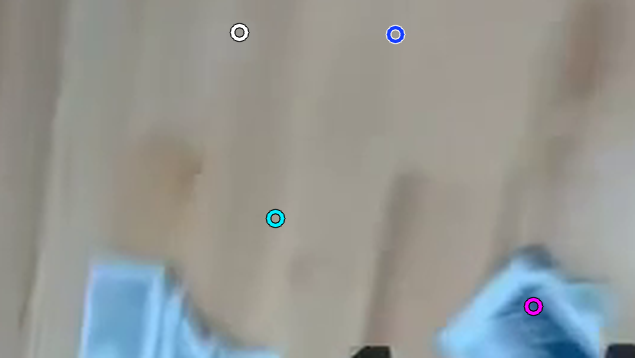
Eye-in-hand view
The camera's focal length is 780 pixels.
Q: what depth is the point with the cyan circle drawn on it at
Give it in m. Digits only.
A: 0.305
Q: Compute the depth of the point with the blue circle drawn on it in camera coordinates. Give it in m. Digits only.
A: 0.278
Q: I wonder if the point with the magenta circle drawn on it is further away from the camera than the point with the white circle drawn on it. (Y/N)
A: N
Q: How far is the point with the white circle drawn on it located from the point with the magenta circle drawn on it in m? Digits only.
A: 0.158
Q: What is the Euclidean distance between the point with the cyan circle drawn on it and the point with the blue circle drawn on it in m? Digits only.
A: 0.083
